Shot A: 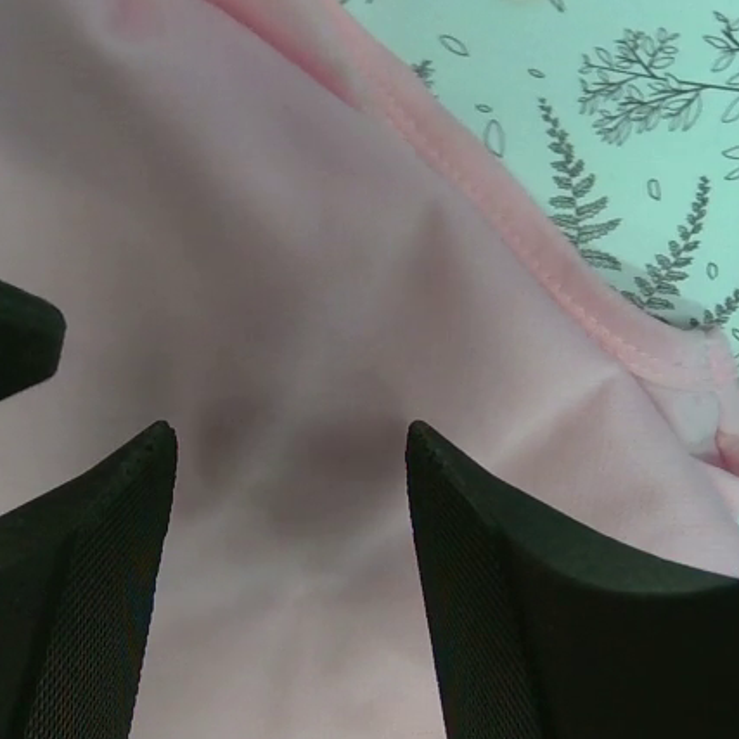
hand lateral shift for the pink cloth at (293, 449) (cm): right by 0.1
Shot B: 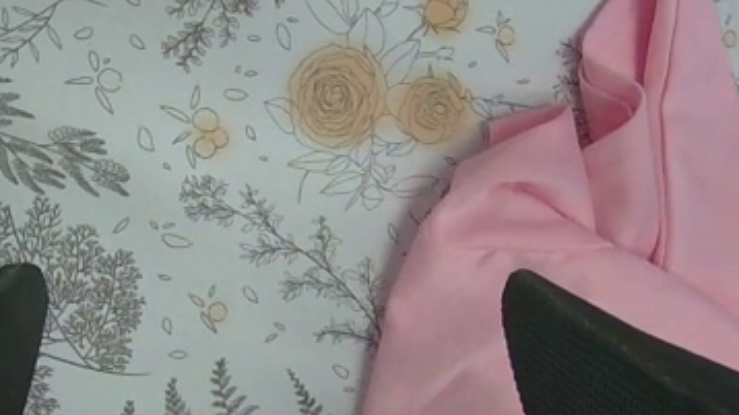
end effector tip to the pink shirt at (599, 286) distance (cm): 23.2
